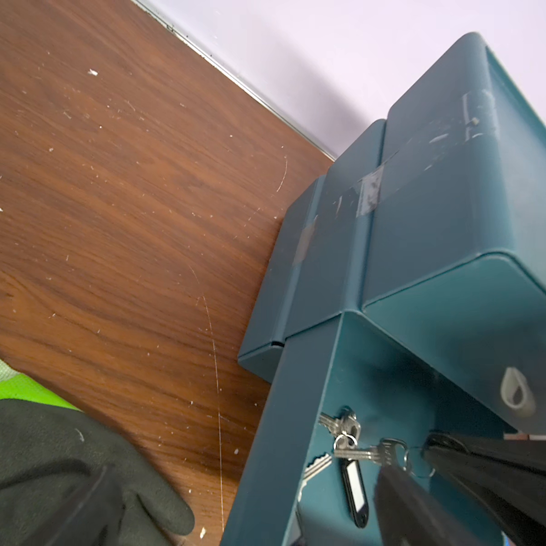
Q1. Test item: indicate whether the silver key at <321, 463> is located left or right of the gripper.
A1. Right

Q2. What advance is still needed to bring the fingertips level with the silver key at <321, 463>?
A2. 3.4 in

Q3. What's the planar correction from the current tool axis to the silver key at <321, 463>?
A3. 2.1 in right, 4.5 in down

